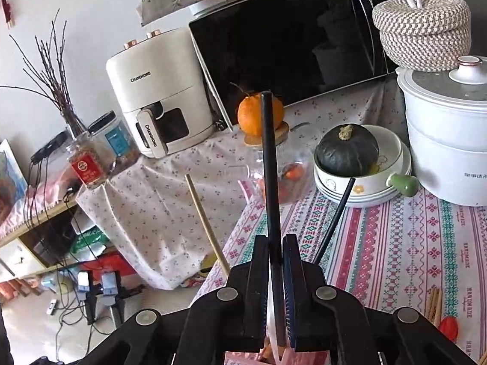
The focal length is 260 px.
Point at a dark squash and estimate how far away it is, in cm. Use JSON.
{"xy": [347, 151], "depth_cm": 38.5}
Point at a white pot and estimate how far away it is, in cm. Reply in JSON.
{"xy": [466, 178], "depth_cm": 29.2}
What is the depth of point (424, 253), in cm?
30.4
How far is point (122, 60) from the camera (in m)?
0.481
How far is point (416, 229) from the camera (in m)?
0.341
